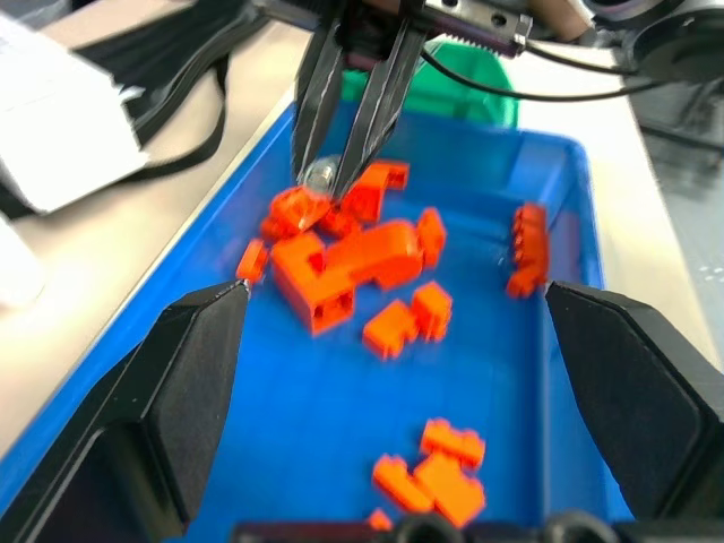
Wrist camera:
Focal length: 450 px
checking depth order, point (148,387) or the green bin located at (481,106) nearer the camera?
Point (148,387), I think.
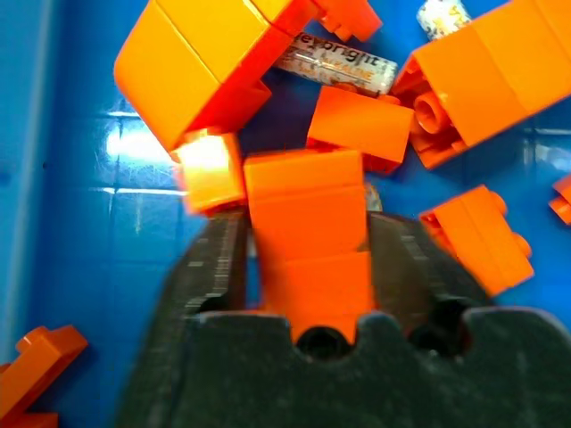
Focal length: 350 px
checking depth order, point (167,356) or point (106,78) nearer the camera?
Point (167,356), I think.
